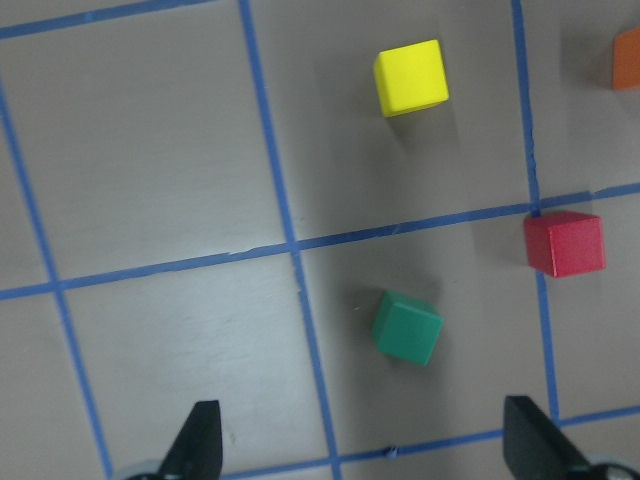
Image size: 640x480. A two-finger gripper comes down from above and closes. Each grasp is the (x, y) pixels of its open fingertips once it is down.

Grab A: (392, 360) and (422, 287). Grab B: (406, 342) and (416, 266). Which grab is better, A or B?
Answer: A

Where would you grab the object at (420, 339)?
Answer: [[394, 363], [412, 280]]

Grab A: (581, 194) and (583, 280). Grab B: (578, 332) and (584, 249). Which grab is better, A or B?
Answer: A

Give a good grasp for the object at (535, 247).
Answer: [[540, 202], [575, 280]]

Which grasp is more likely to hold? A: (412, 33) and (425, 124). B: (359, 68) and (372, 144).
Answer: A

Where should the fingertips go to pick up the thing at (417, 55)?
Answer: [[367, 92], [446, 72]]

